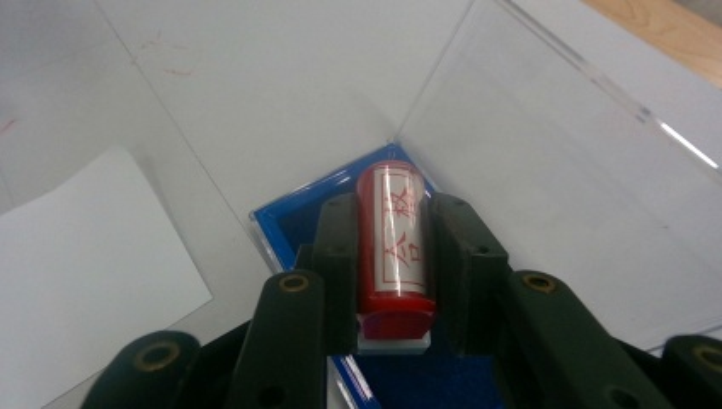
**Does the camera see the spot at <617, 271> at a greater distance than the red stamp at <392, 244>?**
Yep

**Could you check if the spot at <171, 162> is closer to the camera than 300 millimetres?**
Yep

**Find the difference in distance from the camera, the spot at <55, 276> versus the spot at <292, 387>. In mm, please.**
128

**Distance from camera to the spot at <676, 215>: does it exceed 400 millimetres?**
Nope

